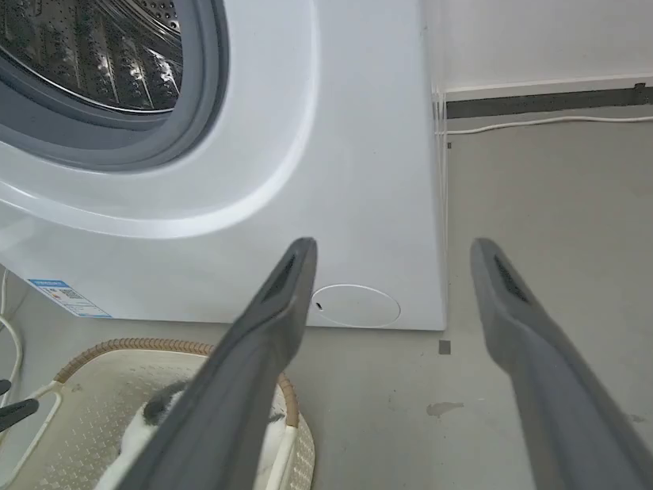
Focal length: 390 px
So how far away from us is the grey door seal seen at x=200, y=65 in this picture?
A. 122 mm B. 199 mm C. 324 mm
C
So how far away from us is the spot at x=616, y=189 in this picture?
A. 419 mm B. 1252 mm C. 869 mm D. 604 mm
D
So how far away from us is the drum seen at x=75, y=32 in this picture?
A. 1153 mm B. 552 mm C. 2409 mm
B
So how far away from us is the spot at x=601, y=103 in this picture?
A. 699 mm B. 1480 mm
A
